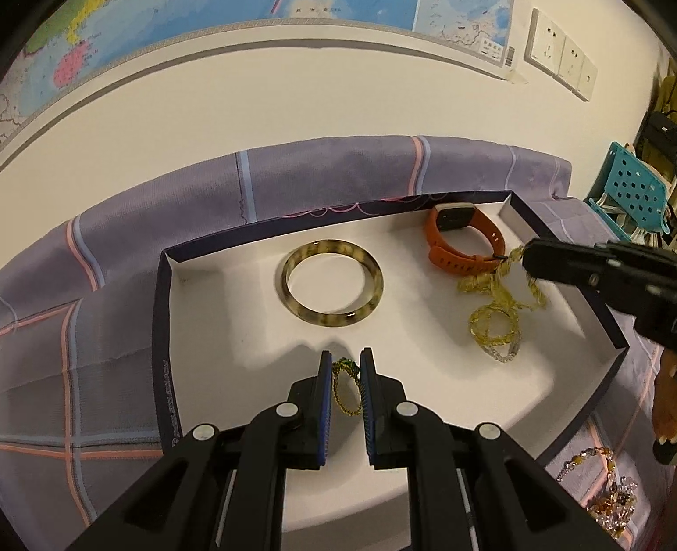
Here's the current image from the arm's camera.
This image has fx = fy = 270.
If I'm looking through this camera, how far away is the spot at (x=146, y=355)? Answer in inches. About 5.0 in from the camera.
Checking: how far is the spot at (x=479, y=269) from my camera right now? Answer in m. I'd estimate 0.170 m.
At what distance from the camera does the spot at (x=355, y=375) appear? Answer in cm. About 12.5 cm from the camera.
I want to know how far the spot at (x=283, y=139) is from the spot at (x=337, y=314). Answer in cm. The distance is about 15.8 cm.
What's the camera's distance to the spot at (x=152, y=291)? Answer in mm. The depth is 156 mm.
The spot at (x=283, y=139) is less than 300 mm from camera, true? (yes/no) yes
